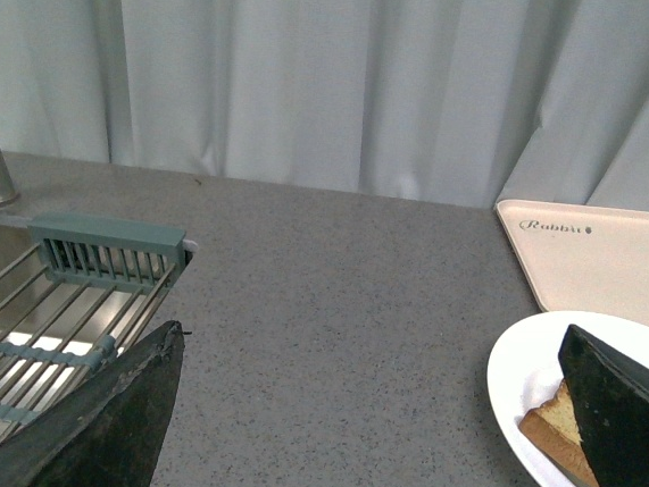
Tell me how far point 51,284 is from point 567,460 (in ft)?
1.833

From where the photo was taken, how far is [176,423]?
1.107 ft

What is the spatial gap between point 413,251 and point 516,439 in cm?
28.1

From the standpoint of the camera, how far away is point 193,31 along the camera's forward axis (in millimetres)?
602

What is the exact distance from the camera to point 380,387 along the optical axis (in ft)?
1.241

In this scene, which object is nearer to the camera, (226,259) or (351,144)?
(226,259)

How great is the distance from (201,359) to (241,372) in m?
0.040

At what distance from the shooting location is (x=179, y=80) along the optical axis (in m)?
0.638

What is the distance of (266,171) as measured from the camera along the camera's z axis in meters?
0.696

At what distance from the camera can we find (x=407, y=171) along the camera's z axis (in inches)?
26.32

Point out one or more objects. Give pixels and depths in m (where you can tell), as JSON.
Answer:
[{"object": "plate", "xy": [518, 371], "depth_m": 0.377}, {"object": "sink rack", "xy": [30, 305]}, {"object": "grey counter", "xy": [338, 315], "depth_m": 0.455}]

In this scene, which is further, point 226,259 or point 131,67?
point 131,67

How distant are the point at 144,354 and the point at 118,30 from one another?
675 millimetres

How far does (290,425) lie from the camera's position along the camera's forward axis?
342 mm

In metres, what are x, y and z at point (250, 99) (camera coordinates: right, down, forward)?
(-0.103, -0.202, 0.637)

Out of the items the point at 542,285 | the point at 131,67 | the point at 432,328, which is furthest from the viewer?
the point at 131,67

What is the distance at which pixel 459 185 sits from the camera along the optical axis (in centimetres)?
66.6

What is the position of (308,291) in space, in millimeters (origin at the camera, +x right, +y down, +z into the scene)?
(-17, 51, 486)
